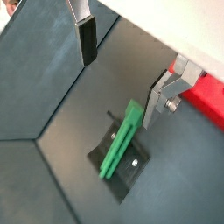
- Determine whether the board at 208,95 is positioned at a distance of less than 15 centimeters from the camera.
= No
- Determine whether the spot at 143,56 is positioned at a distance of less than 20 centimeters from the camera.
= No
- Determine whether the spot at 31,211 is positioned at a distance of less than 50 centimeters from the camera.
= Yes
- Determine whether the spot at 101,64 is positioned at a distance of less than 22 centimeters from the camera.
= No
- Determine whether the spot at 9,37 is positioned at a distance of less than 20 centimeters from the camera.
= No
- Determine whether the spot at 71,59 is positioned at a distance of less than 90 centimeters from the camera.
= Yes
